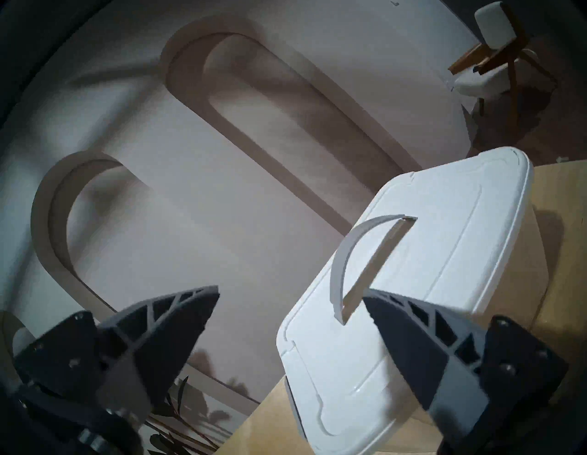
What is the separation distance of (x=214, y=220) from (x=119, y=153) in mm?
670

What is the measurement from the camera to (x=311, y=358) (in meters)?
0.216

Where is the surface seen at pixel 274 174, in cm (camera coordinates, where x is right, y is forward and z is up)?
(-11.1, 152.4, 36.2)

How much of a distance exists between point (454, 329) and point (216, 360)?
168.0 cm

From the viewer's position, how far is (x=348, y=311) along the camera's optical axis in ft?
0.715

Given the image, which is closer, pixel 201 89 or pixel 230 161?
pixel 230 161

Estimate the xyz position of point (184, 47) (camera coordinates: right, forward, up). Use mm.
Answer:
(-762, 1380, 1292)

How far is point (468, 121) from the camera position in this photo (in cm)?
170.5

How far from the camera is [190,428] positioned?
1059mm

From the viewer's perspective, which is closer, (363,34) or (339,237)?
(339,237)

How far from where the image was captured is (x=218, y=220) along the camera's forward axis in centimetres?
125.2

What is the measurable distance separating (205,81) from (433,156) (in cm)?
175.6

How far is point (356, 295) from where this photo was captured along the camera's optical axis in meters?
0.223

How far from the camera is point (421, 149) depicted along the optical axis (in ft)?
5.132

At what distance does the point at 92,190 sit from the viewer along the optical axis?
4.117 feet

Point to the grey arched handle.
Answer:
[342, 253]

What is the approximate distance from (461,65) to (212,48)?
2.149 m
